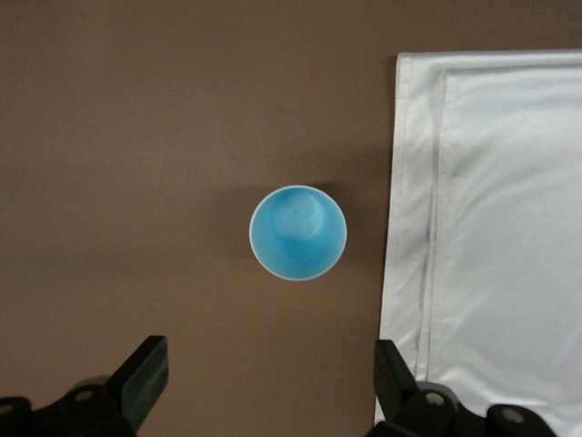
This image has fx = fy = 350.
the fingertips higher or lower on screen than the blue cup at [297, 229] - lower
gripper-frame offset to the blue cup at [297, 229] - right: 0.6 inches, up: 1.5 inches, forward: 7.8 inches
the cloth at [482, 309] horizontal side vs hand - right
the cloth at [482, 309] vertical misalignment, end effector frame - down: 1.9 inches
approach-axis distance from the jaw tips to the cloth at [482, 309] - 8.0 inches
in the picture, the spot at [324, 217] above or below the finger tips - above
